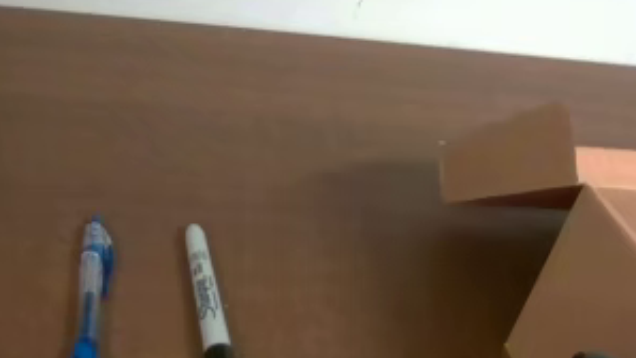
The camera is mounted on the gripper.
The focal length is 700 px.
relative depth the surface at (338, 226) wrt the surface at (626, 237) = 134 mm.
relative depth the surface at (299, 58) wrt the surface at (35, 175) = 189 mm.
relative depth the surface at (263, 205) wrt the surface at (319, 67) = -165 mm.
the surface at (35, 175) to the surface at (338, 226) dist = 182 mm.
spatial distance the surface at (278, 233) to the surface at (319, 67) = 223 mm.
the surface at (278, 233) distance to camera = 397 mm.
